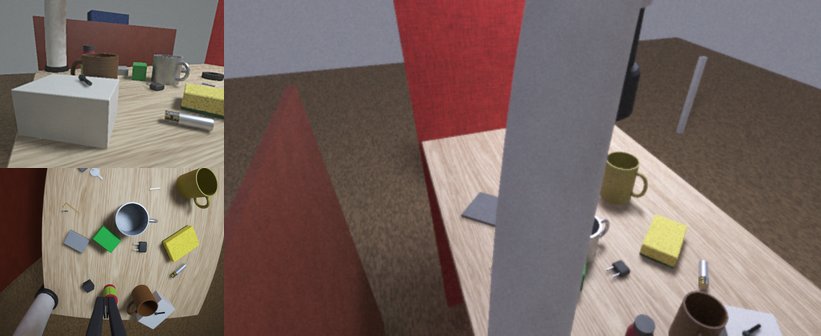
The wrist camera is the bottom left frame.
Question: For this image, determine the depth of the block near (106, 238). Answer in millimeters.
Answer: 386

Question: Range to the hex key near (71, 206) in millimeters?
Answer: 400

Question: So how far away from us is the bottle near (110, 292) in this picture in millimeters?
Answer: 431

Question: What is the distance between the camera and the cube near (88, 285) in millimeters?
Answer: 446

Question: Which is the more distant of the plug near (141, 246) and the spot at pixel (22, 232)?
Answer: spot at pixel (22, 232)

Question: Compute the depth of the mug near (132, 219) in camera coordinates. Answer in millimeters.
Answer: 422

